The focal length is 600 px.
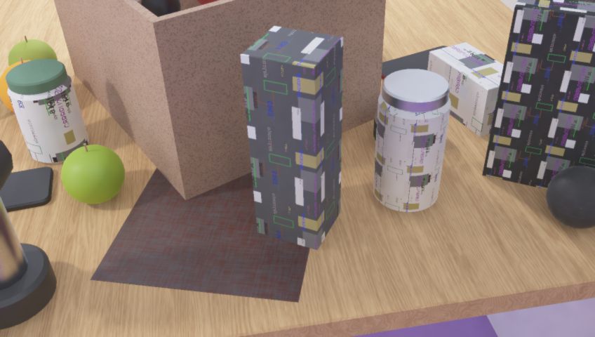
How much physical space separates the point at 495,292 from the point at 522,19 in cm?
27.2

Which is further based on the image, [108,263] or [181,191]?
[181,191]

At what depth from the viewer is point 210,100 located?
65.1 centimetres

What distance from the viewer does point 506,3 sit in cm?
113.8

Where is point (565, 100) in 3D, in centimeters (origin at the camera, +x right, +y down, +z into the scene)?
(28.2, -7.1, 62.5)

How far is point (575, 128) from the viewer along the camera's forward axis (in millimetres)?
638

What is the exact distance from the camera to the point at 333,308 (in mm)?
563

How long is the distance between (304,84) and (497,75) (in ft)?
1.199

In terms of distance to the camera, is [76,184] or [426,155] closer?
[426,155]

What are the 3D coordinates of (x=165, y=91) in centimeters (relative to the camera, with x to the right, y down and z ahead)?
(-13.5, -7.9, 61.3)

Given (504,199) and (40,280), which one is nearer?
(40,280)

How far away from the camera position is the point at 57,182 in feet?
2.410

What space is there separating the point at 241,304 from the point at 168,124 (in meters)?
0.211

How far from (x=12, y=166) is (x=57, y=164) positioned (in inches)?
9.27

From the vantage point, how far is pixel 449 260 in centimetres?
60.9

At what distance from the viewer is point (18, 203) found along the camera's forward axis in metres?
0.691

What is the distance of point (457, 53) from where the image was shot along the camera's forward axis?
32.51 inches
